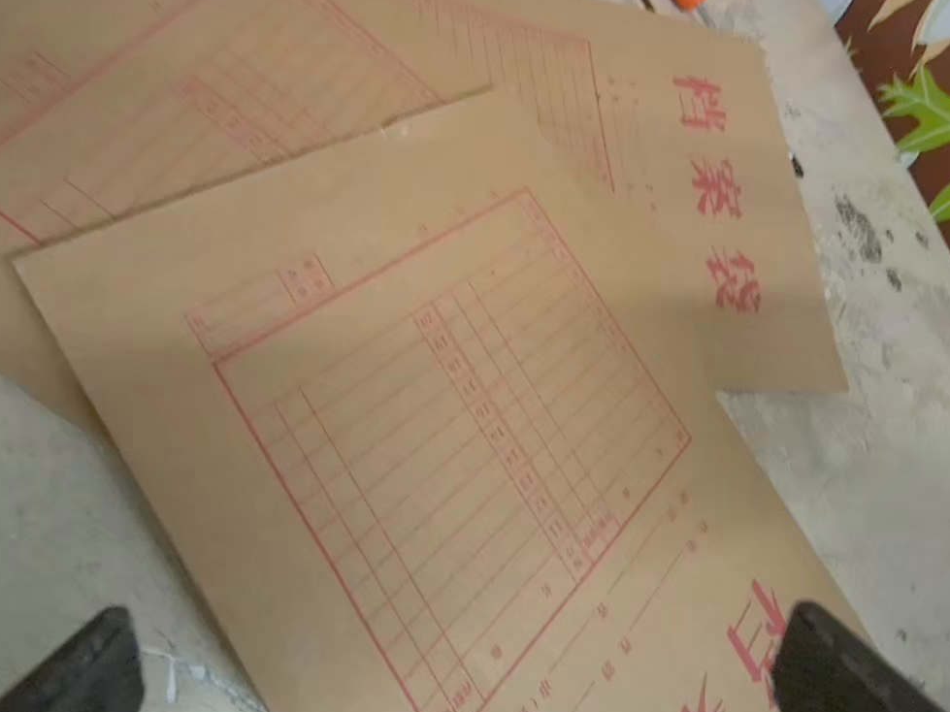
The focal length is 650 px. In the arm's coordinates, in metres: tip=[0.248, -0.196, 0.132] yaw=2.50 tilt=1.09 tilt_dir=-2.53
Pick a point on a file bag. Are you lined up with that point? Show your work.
File bag: at (448, 405)
Going straight down, the gripper lands at: (252, 664)
Offset right in the image ≈ 0.061 m
Offset up in the image ≈ 0.082 m
Image right, in the arm's axes = (cos(yaw), sin(yaw)) = (cos(2.50), sin(2.50)) = (-0.801, 0.598)
Image up, in the arm's axes = (-sin(yaw), cos(yaw)) = (-0.598, -0.801)
Move = offset right × image right + offset up × image up = 0.061 × (-0.801, 0.598) + 0.082 × (-0.598, -0.801) = (-0.098, -0.029) m
Target = tip + move = (0.248, -0.196) + (-0.098, -0.029) = (0.150, -0.225) m
Length of the move = √((-0.098)² + (-0.029)²) = 0.102 m
Lined up (within 0.02 m)? 0.102 ≥ 0.02, so no
